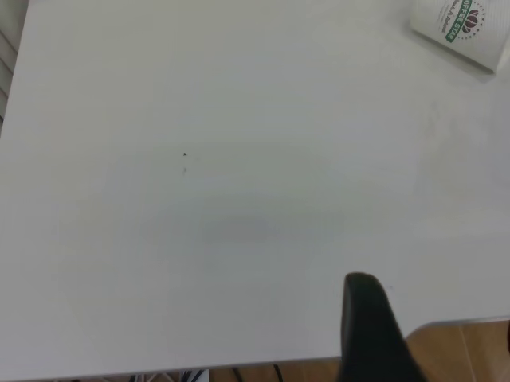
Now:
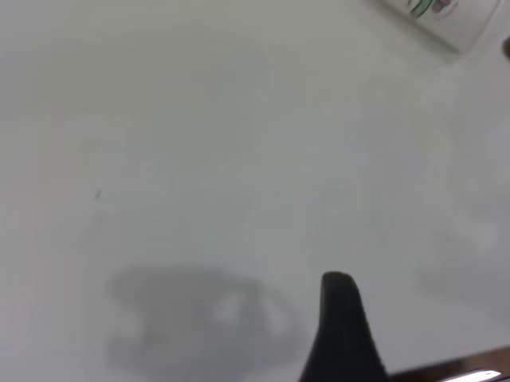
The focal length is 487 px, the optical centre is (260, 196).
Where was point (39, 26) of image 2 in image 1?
[156, 44]
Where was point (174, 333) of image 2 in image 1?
[230, 268]
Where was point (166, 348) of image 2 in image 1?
[223, 279]
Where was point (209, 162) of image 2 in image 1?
[274, 139]
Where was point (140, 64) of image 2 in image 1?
[227, 70]
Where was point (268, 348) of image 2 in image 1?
[314, 289]
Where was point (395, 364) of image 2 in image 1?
[437, 317]
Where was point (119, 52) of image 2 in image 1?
[212, 62]
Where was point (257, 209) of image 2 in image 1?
[312, 177]
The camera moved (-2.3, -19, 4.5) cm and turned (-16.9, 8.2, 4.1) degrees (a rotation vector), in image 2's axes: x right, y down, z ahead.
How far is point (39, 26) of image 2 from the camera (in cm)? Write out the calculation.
Match in image 1: (156, 44)
Lens distortion: small
With the camera's turn undone = (156, 44) rotated by (16.9, -8.2, -4.1) degrees = (38, -135)
Disparity in y = -135 - 26 = -161 px
Pixels from centre = -135 - 196 = -331 px
Depth = (focal length × move down - pixels from centre × move ahead) / disparity = (487 × (-19) - (-331) × 4.5) / (-161) = (-9253 - (-1489.5)) / (-161) = -7763.5 / (-161) = 48.2 cm
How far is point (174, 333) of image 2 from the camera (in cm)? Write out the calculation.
Match in image 1: (230, 268)
Lens distortion: small
With the camera's turn undone = (230, 268) rotated by (16.9, -8.2, -4.1) degrees = (159, 128)
Disparity in y = 128 - 333 = -205 px
Pixels from centre = 128 - 196 = -68 px
Depth = (focal length × move down - pixels from centre × move ahead) / disparity = (487 × (-19) - (-68) × 4.5) / (-205) = (-9253 - (-306)) / (-205) = -8947 / (-205) = 43.6 cm
